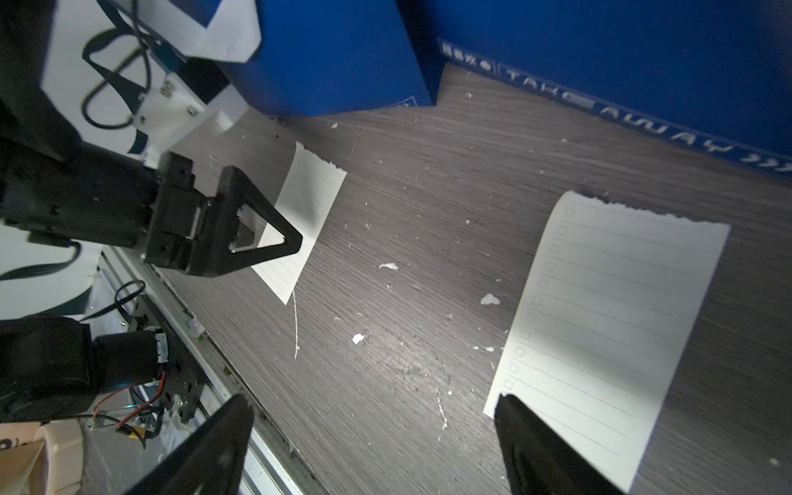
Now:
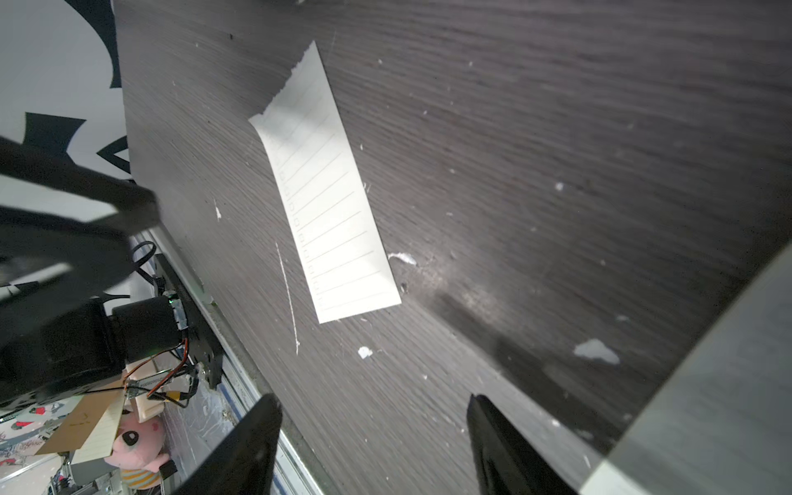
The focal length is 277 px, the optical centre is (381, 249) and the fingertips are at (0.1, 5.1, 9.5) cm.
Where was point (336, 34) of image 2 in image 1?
[355, 145]
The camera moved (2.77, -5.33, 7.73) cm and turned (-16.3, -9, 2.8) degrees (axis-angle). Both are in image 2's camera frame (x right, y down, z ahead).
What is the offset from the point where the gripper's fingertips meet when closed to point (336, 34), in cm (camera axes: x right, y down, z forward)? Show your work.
In image 1: (355, 145)
Lens distortion: small
Without the rotation = (355, 145) rotated by (16.3, 9, -2.8) degrees = (390, 42)
Parallax in x = 390 - 336 = 54 px
Pixels from centre = 390 - 381 = 9 px
Depth = (focal length · move right - pixels from centre · move ahead) / parallax = (277 · 2.77 - 9 · 7.73) / 54 = (767.29 - 69.57) / 54 = 697.72 / 54 = 12.9 cm
Right of the camera ≈ -2.1 cm
Down from the camera ≈ -9.4 cm
From the fingertips = (right, down, depth) - fingertips = (-2.1, -9.4, 12.9) - (0.1, 5.1, 9.5) = (-2.2, -14.5, 3.4) cm
Between the fingers? no
